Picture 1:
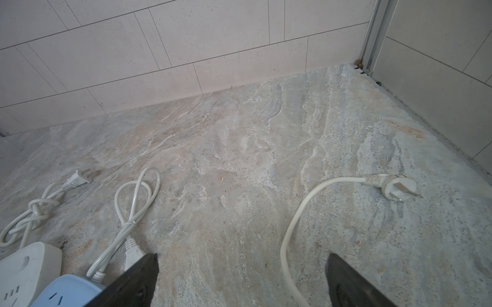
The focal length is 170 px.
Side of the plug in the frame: right.
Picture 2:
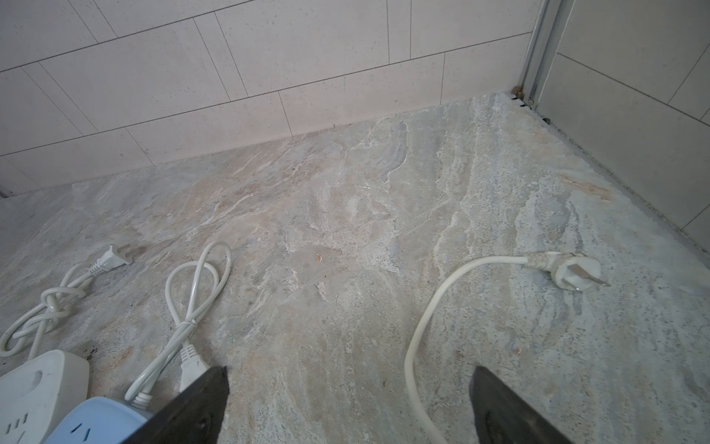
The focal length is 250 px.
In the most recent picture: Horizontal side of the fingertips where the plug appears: right
